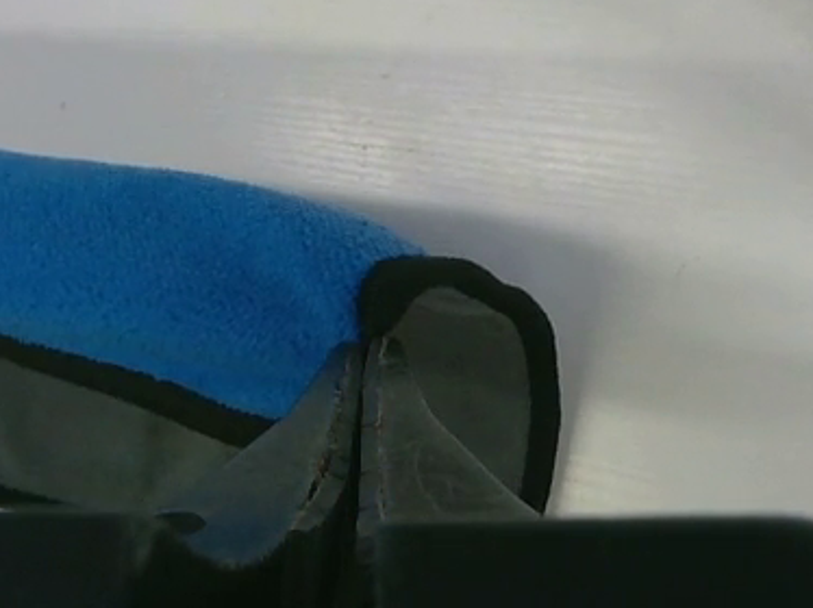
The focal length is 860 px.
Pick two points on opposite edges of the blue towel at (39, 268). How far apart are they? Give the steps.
Actual size ~ 4.5 cm
Edges: (23, 343), (65, 159)
Apparent size = sqrt((65 - 23)**2 + (343 - 159)**2) = 189 px
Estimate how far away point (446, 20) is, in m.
0.284
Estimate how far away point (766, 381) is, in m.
0.249
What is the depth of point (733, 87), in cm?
25.0
